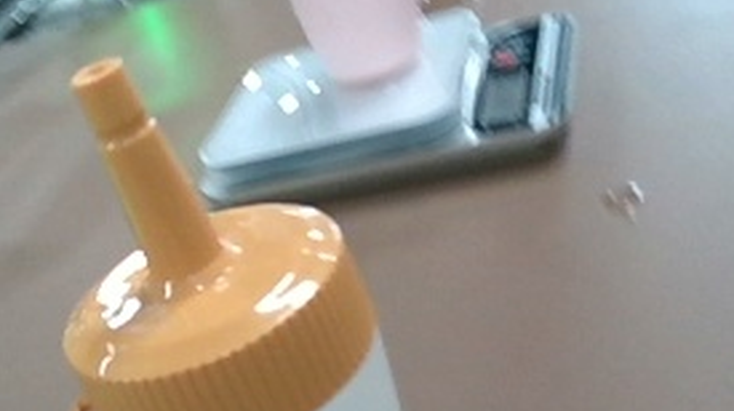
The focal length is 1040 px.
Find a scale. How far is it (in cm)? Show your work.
Pixel: (487, 92)
Edge pixels: (210, 137), (569, 70)
Span in pixels = √((569 − 210)² + (137 − 70)²) = 365 px
Actual span ≈ 19.8 cm
Distance from the camera = focal length × actual span ÷ span in pixels = 1040 × 19.8 ÷ 365 = 56.4 cm
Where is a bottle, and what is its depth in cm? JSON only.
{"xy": [225, 350], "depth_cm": 15.7}
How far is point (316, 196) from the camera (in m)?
0.555
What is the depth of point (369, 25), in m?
0.541
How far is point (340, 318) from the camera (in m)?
0.165
